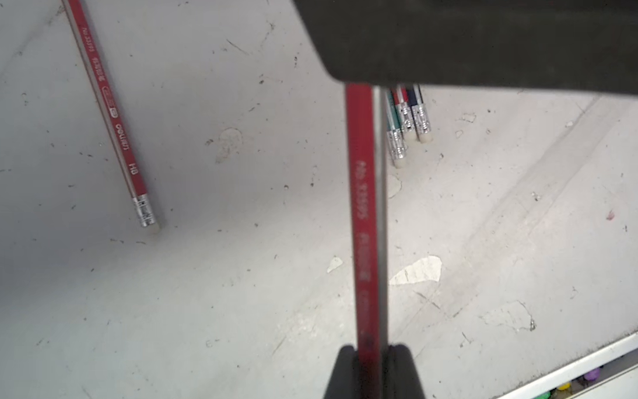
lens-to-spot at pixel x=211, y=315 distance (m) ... 0.226
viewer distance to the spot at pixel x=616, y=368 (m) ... 0.224
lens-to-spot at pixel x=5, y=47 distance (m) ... 0.211
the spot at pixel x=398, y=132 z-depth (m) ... 0.203
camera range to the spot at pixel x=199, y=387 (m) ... 0.232
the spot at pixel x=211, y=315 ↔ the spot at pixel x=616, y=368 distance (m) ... 0.235
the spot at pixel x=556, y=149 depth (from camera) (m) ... 0.200
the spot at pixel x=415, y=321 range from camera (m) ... 0.220
